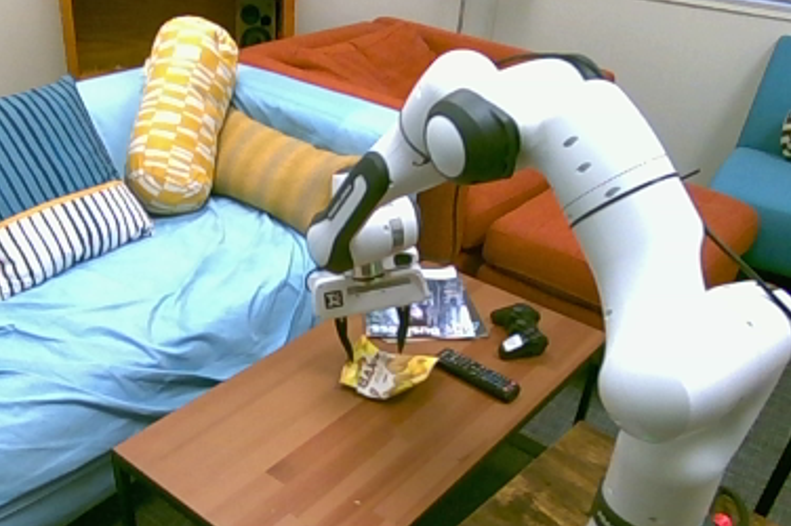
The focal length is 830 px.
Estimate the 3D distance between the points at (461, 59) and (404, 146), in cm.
13.5
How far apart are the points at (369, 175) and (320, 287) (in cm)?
33.1
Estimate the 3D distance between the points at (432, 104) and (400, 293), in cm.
47.0
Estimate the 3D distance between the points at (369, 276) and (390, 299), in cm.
7.3
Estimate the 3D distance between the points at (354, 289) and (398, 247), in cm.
16.6
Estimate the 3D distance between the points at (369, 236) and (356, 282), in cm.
17.5
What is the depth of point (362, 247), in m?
1.234
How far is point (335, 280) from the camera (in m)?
1.408
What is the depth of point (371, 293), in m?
1.422
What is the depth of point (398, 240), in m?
1.263
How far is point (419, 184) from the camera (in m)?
1.090
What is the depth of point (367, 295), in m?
1.423
